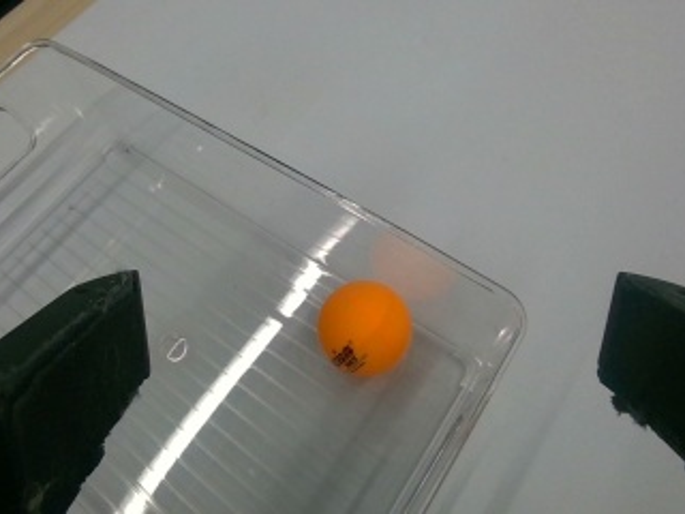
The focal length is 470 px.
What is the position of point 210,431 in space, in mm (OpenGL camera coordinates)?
(-62, -82, -217)

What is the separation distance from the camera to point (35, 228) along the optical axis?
10.88 inches

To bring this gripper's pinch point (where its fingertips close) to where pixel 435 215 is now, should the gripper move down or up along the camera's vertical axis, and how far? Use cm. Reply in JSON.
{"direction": "up", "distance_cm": 3.0}

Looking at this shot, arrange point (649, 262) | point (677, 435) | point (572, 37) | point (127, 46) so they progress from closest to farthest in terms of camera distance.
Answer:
point (677, 435) < point (649, 262) < point (572, 37) < point (127, 46)

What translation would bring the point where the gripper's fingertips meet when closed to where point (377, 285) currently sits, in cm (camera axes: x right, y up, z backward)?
(0.8, -0.5, -8.5)

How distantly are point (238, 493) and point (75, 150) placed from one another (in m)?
0.237

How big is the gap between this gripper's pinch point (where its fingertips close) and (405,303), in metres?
0.126

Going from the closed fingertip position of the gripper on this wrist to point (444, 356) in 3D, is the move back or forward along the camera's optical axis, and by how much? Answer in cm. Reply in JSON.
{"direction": "forward", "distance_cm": 10.9}

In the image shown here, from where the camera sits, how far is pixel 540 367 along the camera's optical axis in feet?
0.713

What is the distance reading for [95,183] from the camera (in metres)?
0.286

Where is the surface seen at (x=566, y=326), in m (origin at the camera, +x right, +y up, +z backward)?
(0.107, -0.033, -0.224)

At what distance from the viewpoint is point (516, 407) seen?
0.692ft

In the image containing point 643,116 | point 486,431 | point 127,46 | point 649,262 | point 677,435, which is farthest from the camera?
point 127,46

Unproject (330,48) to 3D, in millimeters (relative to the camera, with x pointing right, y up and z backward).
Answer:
(-8, 143, -317)

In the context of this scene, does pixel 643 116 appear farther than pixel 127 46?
No

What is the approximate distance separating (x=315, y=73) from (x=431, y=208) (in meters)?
0.127

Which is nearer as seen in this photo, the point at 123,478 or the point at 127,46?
the point at 123,478

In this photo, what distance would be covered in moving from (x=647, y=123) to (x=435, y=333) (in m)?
0.176

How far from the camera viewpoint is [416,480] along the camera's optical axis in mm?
202

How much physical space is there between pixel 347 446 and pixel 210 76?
25.4 centimetres

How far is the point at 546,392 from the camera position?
0.212 m

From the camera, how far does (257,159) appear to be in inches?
11.09

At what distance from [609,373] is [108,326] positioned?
3.49 inches

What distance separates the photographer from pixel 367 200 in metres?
0.263

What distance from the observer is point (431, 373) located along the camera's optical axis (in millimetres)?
219

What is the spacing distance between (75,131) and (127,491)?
231 millimetres

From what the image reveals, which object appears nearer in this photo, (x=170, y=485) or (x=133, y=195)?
(x=170, y=485)
